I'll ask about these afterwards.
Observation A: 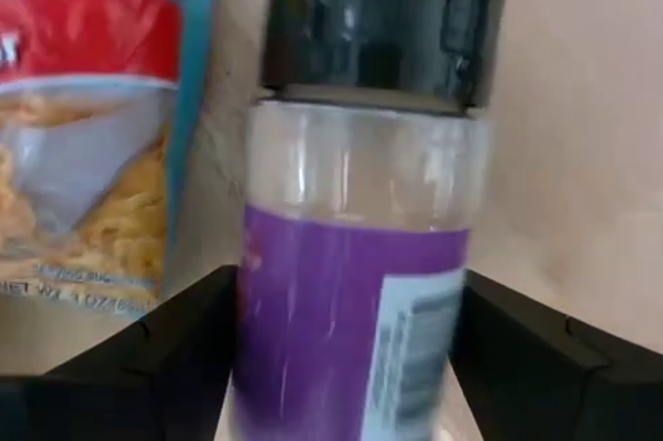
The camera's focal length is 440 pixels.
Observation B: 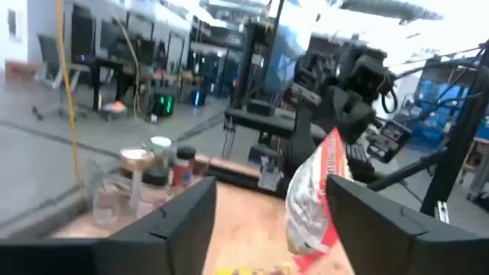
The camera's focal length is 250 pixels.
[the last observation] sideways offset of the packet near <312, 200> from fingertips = Right by 2.2 cm
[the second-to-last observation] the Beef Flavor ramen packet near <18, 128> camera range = 8.4 cm
